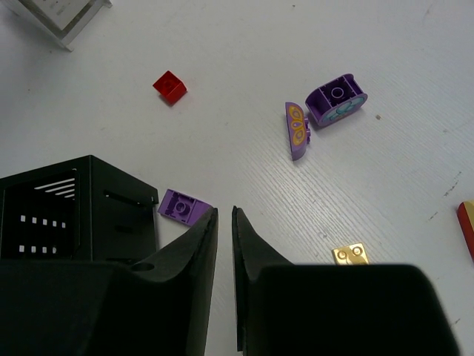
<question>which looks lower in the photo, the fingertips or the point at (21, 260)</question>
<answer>The point at (21, 260)</answer>
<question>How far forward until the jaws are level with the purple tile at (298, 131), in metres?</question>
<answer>0.172 m</answer>
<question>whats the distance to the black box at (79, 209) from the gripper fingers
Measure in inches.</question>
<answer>6.3 in</answer>
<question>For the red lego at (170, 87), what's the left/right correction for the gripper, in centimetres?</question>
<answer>Left by 8.7 cm</answer>
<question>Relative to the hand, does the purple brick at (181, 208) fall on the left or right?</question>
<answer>Left</answer>
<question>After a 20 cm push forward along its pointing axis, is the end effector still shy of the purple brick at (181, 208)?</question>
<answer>No</answer>
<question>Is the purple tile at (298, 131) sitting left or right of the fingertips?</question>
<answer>Right</answer>
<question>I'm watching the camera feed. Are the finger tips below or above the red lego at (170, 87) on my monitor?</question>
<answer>Below</answer>
